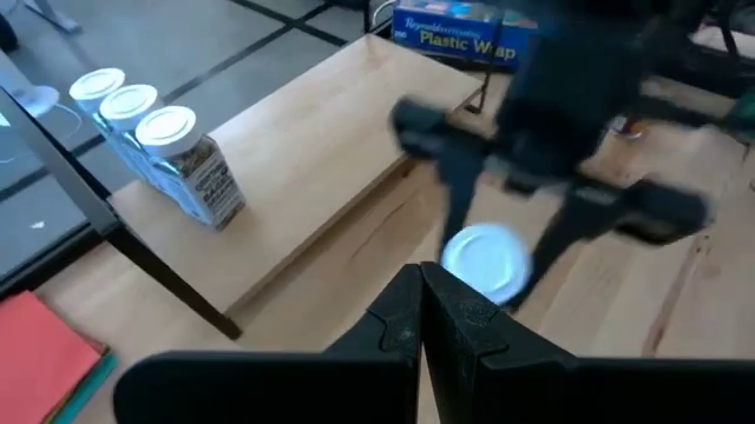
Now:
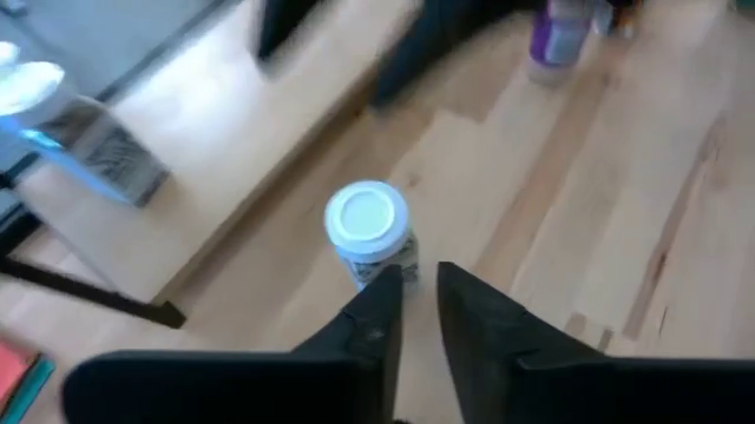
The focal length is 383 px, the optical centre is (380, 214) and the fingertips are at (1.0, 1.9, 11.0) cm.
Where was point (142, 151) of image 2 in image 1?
[232, 183]
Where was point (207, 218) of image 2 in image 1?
[276, 247]
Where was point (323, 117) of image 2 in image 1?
[383, 173]
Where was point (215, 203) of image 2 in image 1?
[284, 234]
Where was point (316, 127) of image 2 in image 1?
[376, 181]
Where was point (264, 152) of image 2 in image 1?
[329, 197]
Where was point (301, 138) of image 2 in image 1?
[364, 188]
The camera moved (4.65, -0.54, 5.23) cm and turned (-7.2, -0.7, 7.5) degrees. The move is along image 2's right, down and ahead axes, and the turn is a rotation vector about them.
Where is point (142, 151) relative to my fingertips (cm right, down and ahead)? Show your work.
Same point in image 1: (232, 183)
Lens distortion: small
With the camera's turn undone = (232, 183) rotated by (7.2, 0.7, -7.5) degrees = (229, 154)
Shift in x = 229 - 142 = 87 px
Pixels from centre = 229 - 380 = -151 px
Depth = (focal length * move right - pixels from centre * move ahead) / shift = (383 * 4.65 - (-151) * 5.23) / 87 = (1780.95 - (-789.73)) / 87 = 2570.68 / 87 = 29.5 cm
Right of the camera ≈ -18.5 cm
Down from the camera ≈ -4.9 cm
Offset = (right, down, depth) - fingertips = (-18.5, -4.9, 29.5) - (1.0, 1.9, 11.0) = (-19.5, -6.8, 18.5) cm
Would closing now pinch that exact spot? no
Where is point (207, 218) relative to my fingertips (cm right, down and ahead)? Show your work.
Same point in image 1: (276, 247)
Lens distortion: small
With the camera's turn undone = (276, 247) rotated by (7.2, 0.7, -7.5) degrees = (284, 212)
Shift in x = 284 - 207 = 77 px
Pixels from centre = 284 - 380 = -96 px
Depth = (focal length * move right - pixels from centre * move ahead) / shift = (383 * 4.65 - (-96) * 5.23) / 77 = (1780.95 - (-502.08)) / 77 = 2283.03 / 77 = 29.6 cm
Right of the camera = (x - centre x) * depth / focal length = (207 - 380) * 29.6 / 383 = -13.4 cm
Down from the camera = (y - centre y) * depth / focal length = (218 - 214) * 29.6 / 383 = 0.3 cm
Offset = (right, down, depth) - fingertips = (-13.4, 0.3, 29.6) - (1.0, 1.9, 11.0) = (-14.4, -1.6, 18.6) cm
Would closing now pinch that exact spot? no
